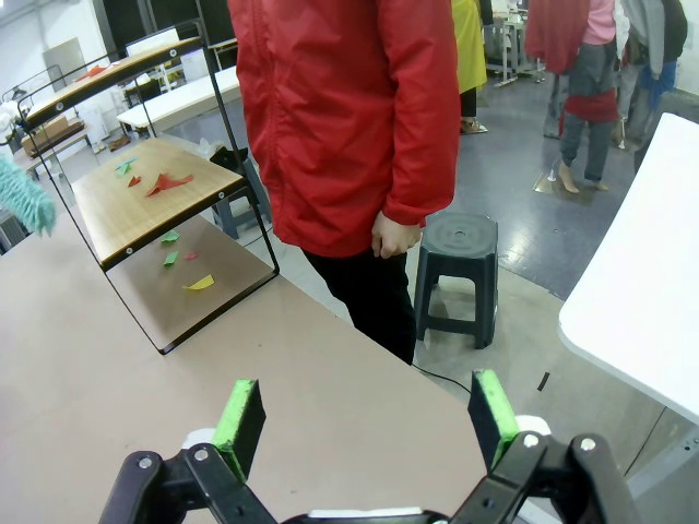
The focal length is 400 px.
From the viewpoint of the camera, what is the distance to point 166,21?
5.03m

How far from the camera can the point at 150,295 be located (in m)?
0.58

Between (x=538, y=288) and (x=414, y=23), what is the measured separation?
1.40 meters

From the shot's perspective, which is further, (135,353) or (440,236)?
(440,236)

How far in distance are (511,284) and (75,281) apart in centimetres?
157.4

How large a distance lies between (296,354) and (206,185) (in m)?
0.24

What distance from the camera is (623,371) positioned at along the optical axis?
355mm

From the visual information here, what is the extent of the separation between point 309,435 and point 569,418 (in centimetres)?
109.9

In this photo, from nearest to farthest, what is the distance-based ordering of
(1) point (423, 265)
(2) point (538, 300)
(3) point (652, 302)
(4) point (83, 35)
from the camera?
(3) point (652, 302)
(1) point (423, 265)
(2) point (538, 300)
(4) point (83, 35)

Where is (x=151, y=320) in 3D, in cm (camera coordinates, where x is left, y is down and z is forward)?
(29.9, 7.3, 53.9)

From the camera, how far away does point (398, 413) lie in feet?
1.25

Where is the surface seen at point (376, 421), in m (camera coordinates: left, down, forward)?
(-0.027, 0.151, 0.376)

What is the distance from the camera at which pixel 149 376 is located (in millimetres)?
456

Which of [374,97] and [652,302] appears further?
[374,97]

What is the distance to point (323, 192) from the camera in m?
0.62

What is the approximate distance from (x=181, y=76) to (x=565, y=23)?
15.039ft

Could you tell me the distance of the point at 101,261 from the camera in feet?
1.25

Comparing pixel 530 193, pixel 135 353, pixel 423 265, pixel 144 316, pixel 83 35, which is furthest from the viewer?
pixel 83 35

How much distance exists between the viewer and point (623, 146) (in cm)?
254.8

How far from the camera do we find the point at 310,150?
0.58 m

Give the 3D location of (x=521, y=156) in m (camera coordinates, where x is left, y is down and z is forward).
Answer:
(-1.249, -0.838, 2.590)

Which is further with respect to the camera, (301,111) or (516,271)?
(516,271)

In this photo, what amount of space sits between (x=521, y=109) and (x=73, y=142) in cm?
366.9
